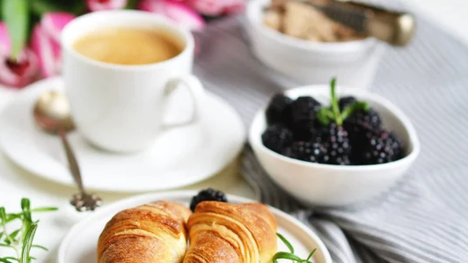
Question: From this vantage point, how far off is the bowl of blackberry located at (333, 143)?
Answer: Roughly 58.9 centimeters.

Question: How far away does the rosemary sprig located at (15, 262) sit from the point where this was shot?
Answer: Roughly 54.5 centimeters.

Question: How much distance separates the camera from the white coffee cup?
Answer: Roughly 61.1 centimeters.

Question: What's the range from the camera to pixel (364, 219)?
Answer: Roughly 59.5 centimeters.

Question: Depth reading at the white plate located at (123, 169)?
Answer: Roughly 62.6 centimeters.

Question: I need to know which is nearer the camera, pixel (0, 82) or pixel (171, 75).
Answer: Pixel (171, 75).

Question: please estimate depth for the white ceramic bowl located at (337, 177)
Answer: Roughly 58.0 centimeters.

